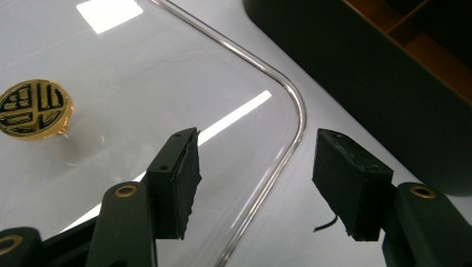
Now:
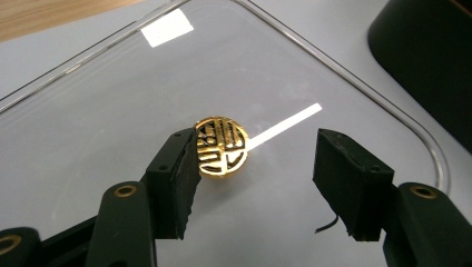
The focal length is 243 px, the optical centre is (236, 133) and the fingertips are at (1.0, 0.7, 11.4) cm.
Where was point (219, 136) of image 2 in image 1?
[34, 98]
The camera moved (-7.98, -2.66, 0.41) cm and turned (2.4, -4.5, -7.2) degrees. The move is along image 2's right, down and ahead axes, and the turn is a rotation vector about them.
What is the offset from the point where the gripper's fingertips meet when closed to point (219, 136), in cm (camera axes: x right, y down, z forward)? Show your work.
In image 1: (34, 98)
Lens distortion: small
With the camera's turn undone = (34, 98) rotated by (-2.4, 4.5, 7.2) degrees = (70, 88)
Shift in x = 70 - 219 = -149 px
Pixels from centre = 70 - 236 = -166 px
Depth = (focal length × move right - pixels from centre × move ahead) / shift = (243 × (-7.98) - (-166) × 0.41) / (-149) = (-1939.14 - (-68.06)) / (-149) = -1871.08 / (-149) = 12.6 cm
Right of the camera = (x - centre x) × depth / focal length = (219 - 236) × 12.6 / 243 = -0.9 cm
Down from the camera = (y - centre y) × depth / focal length = (136 - 133) × 12.6 / 243 = 0.2 cm
Offset = (right, down, depth) - fingertips = (-0.9, 0.2, 12.6) - (1.0, 0.7, 11.4) = (-1.9, -0.5, 1.2) cm
Between the fingers? maybe
